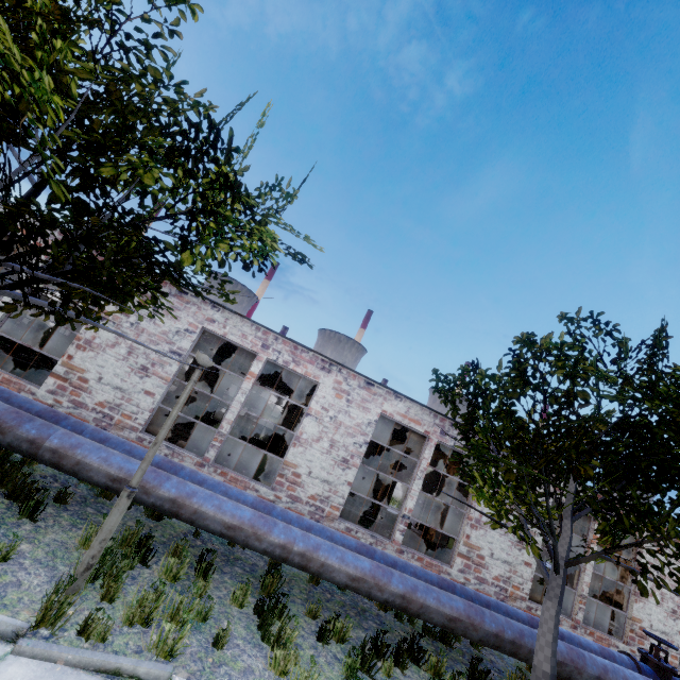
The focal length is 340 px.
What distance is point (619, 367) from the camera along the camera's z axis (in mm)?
6102

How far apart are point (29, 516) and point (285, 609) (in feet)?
14.1

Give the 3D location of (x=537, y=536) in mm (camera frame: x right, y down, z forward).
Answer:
(6078, 6045, 10484)

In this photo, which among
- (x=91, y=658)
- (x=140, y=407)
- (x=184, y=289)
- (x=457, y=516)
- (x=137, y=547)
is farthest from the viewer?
(x=457, y=516)

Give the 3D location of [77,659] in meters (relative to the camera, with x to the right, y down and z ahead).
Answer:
(-2.59, 3.15, 3.35)

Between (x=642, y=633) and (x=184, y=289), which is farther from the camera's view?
(x=642, y=633)

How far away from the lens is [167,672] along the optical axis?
359cm

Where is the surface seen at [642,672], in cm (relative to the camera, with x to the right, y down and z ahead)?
(703, 772, 791)

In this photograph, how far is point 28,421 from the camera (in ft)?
18.2

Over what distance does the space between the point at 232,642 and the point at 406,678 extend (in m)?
3.17

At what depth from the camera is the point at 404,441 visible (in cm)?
2062

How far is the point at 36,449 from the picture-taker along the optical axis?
17.7 ft

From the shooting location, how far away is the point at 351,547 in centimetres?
713

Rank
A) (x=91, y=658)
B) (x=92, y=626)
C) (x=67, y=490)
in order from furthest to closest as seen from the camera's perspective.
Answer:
(x=67, y=490), (x=92, y=626), (x=91, y=658)

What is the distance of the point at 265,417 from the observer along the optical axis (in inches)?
1209

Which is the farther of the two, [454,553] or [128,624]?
[454,553]

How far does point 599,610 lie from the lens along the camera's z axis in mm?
22391

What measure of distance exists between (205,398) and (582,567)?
62.3 feet

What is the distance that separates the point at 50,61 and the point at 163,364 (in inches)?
268

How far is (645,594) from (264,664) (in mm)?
5292

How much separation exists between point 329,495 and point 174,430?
440 inches

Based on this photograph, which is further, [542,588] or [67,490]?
[542,588]

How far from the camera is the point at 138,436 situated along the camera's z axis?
28.5ft
